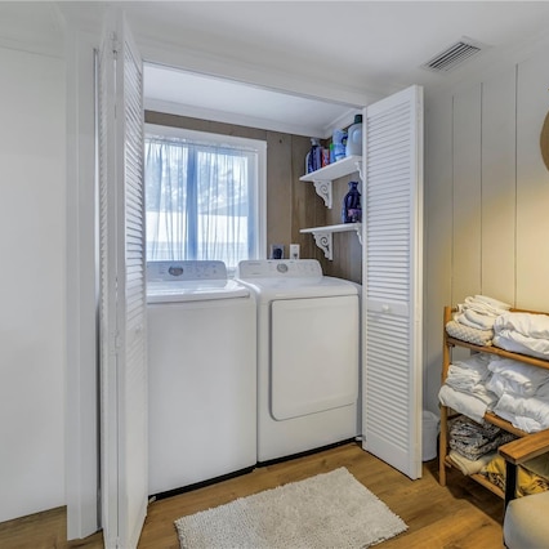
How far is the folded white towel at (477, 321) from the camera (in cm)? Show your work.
Edge pixels: (454, 314), (493, 324)
Physical size ≈ 19.0 cm
Size in pixels = √((493 - 454)² + (324 - 314)²) = 40 px
Focal length ≈ 390 px
Distance from the camera = focal length × physical size / size in pixels = 390 × 19.0 / 40 = 185.2 cm
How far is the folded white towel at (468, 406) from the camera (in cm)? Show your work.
Edge pixels: (439, 390), (490, 410)
Physical size ≈ 25.1 cm
Size in pixels = √((490 - 439)² + (410 - 390)²) = 55 px
Distance from the camera = focal length × physical size / size in pixels = 390 × 25.1 / 55 = 178.0 cm
